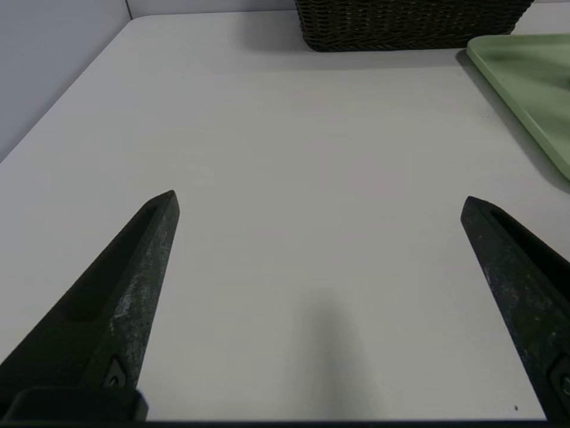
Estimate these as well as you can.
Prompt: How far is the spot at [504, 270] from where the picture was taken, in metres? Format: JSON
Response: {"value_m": 0.099}

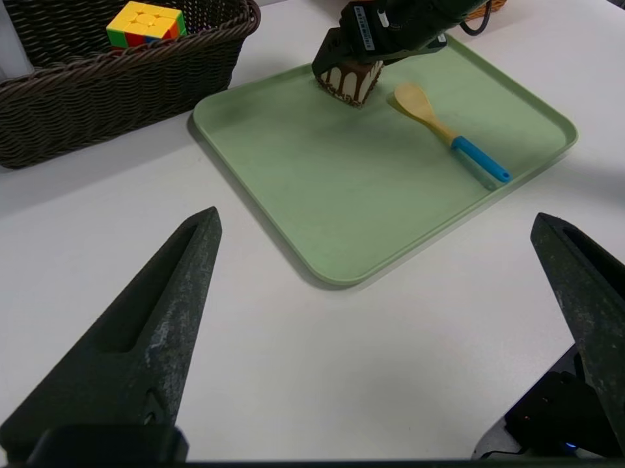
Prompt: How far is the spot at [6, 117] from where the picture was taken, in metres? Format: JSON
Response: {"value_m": 0.339}

